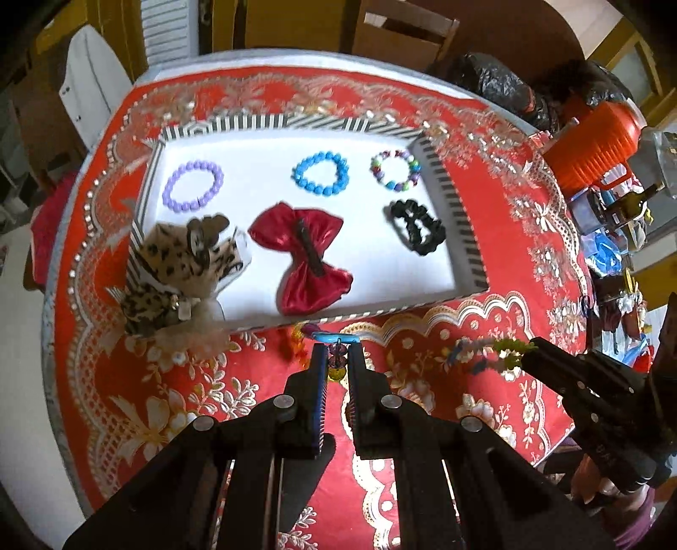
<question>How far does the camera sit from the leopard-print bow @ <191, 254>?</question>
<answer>13.5 cm.</answer>
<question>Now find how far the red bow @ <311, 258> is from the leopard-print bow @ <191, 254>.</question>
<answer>10.1 cm.</answer>
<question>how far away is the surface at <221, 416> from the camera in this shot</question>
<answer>17.6 cm.</answer>
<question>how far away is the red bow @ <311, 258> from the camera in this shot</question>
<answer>21.3 cm.</answer>
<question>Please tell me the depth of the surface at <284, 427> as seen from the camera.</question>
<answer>7.2 cm.</answer>
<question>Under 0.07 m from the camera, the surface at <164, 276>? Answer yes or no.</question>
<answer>No.</answer>
